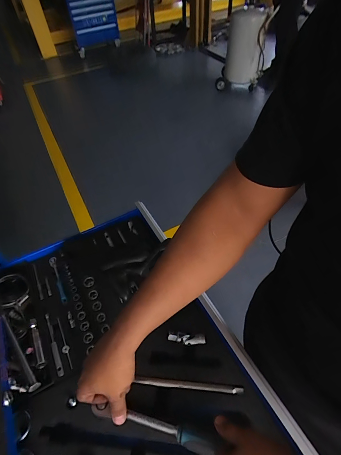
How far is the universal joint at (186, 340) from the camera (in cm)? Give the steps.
Opposite edges: (167, 338), (205, 340)
Real span: about 7.1 cm
Span in pixels = sqrt((205 - 167)^2 + (340 - 338)^2) = 38 px
Focal length: about 260 px
Distance = focal length * real span / span in pixels = 260 * 7.1 / 38 = 48.6 cm
